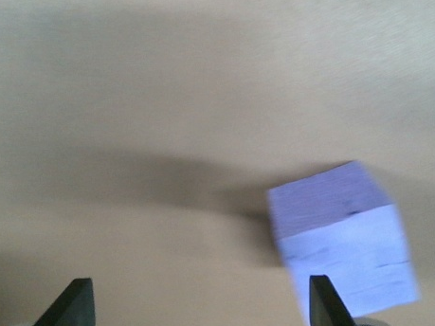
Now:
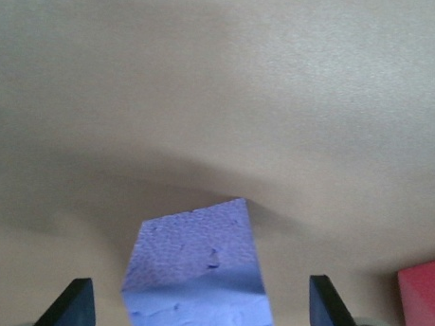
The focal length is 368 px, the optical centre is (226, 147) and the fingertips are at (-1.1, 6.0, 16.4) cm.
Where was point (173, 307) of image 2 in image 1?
[322, 250]
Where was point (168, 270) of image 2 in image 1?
[312, 220]
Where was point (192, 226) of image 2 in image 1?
[318, 186]
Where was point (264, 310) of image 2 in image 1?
[400, 248]
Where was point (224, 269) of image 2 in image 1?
[361, 214]
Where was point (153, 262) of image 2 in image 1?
[296, 216]
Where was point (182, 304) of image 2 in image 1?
[329, 247]
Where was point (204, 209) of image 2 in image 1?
[322, 174]
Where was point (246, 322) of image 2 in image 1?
[385, 260]
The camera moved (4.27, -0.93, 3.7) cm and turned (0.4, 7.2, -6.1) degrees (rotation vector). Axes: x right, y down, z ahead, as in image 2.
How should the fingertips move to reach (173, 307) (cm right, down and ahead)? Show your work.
In image 1: (322, 250)
Lens distortion: small
Without the rotation = (322, 250) rotated by (-0.4, -7.2, 6.1) degrees = (263, 257)
Parallax in x = 263 - 173 = 90 px
Pixels from centre = 263 - 226 = 37 px
Depth = (focal length * move right - pixels from centre * move ahead) / parallax = (368 * 4.27 - 37 * 3.7) / 90 = (1571.36 - 136.9) / 90 = 1434.46 / 90 = 15.9 cm
Right of the camera = (x - centre x) * depth / focal length = (173 - 226) * 15.9 / 368 = -2.3 cm
Down from the camera = (y - centre y) * depth / focal length = (307 - 147) * 15.9 / 368 = 6.9 cm
From the fingertips = (right, down, depth) - fingertips = (-2.3, 6.9, 15.9) - (-1.1, 6.0, 16.4) = (-1.2, 0.9, -0.5) cm
Would closing now pinch that exact spot? yes
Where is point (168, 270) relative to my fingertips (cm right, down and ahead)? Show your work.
In image 1: (312, 220)
Lens distortion: small
Without the rotation = (312, 220) rotated by (-0.4, -7.2, 6.1) degrees = (256, 227)
Parallax in x = 256 - 168 = 88 px
Pixels from centre = 256 - 226 = 30 px
Depth = (focal length * move right - pixels from centre * move ahead) / parallax = (368 * 4.27 - 30 * 3.7) / 88 = (1571.36 - 111) / 88 = 1460.36 / 88 = 16.6 cm
Right of the camera = (x - centre x) * depth / focal length = (168 - 226) * 16.6 / 368 = -2.6 cm
Down from the camera = (y - centre y) * depth / focal length = (270 - 147) * 16.6 / 368 = 5.5 cm
From the fingertips = (right, down, depth) - fingertips = (-2.6, 5.5, 16.6) - (-1.1, 6.0, 16.4) = (-1.5, -0.5, 0.2) cm
Would closing now pinch that exact spot? yes
